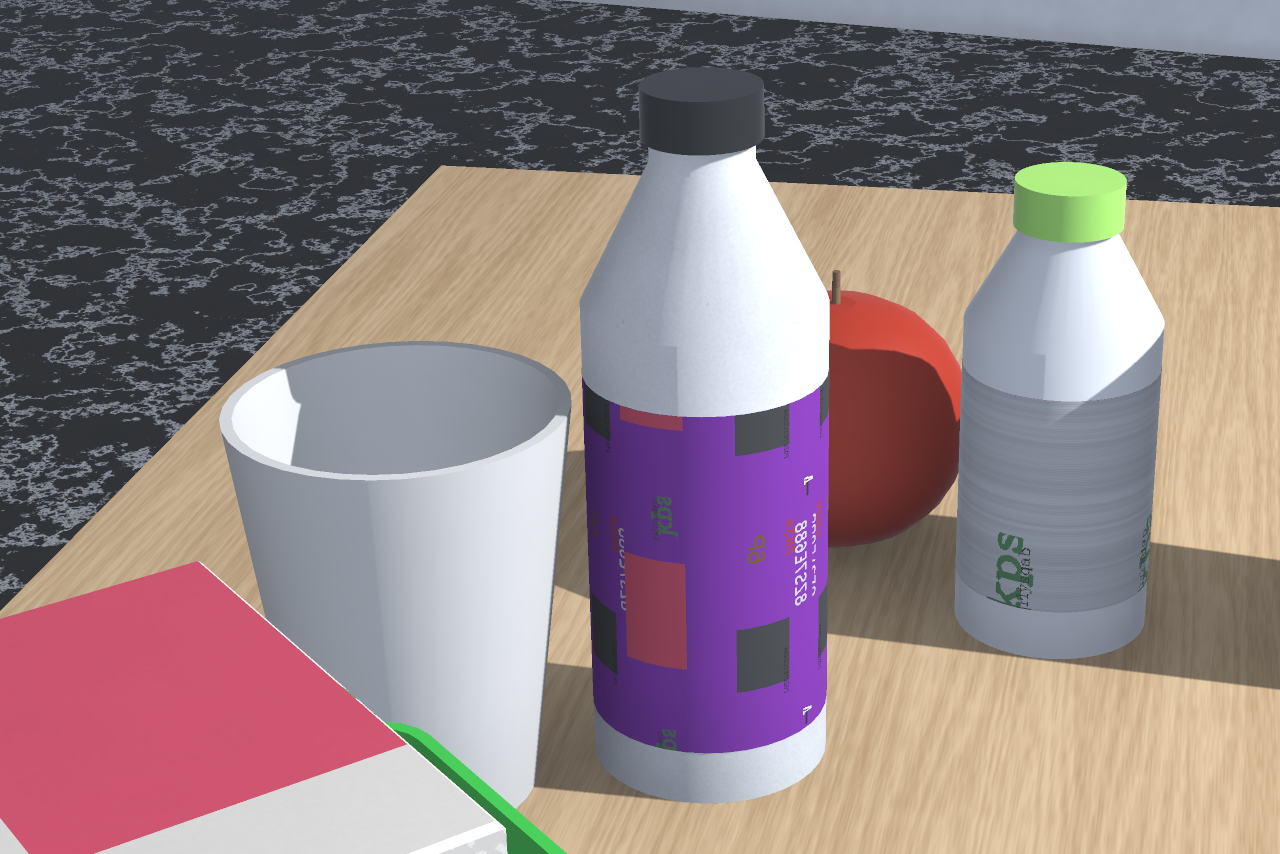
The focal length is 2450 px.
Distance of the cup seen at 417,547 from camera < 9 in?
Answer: No.
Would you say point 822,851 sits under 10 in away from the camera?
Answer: No.
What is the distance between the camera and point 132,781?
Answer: 10.4 in.
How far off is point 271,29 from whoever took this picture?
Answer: 166.4 in.
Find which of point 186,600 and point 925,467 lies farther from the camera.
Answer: Point 925,467.
